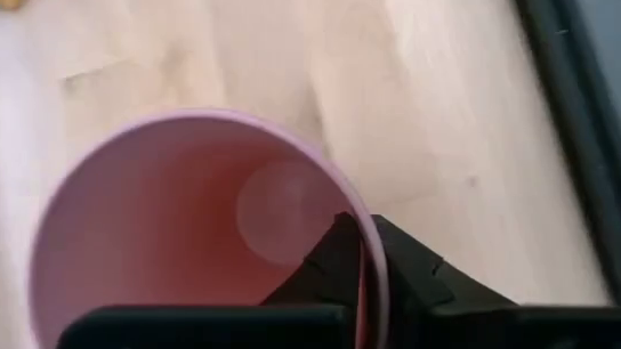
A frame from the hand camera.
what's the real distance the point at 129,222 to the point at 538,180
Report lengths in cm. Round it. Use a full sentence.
As the crow flies, the point at 129,222 to the point at 538,180 is 17 centimetres.
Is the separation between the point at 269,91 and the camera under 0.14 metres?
No.
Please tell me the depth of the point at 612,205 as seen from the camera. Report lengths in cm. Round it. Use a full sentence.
In this image, the depth of the point at 612,205 is roughly 16 centimetres.
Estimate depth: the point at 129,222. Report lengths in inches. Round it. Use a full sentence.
In this image, the depth of the point at 129,222 is roughly 5 inches.
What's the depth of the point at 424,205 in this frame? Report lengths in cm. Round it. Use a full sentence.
Along the camera's viewing axis, the point at 424,205 is 18 centimetres out.
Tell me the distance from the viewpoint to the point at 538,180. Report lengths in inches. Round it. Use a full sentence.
From the viewpoint of this photo, the point at 538,180 is 7 inches away.
